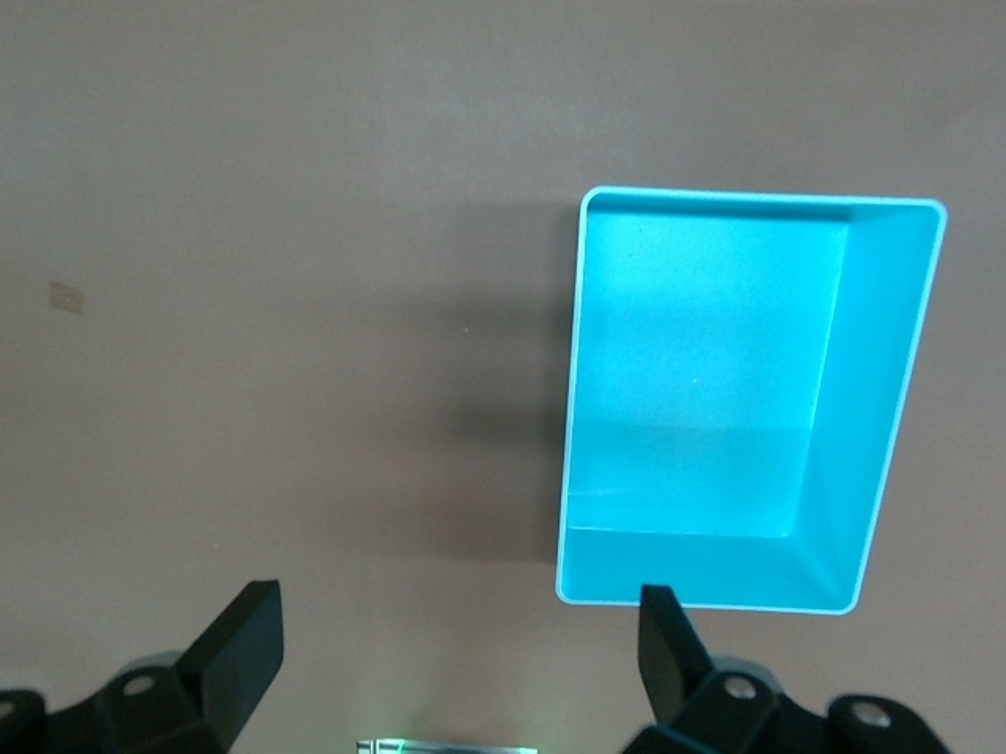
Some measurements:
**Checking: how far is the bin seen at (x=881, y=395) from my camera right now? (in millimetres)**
Looks like 452 mm.

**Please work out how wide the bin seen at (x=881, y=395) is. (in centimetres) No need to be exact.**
Roughly 25 cm.

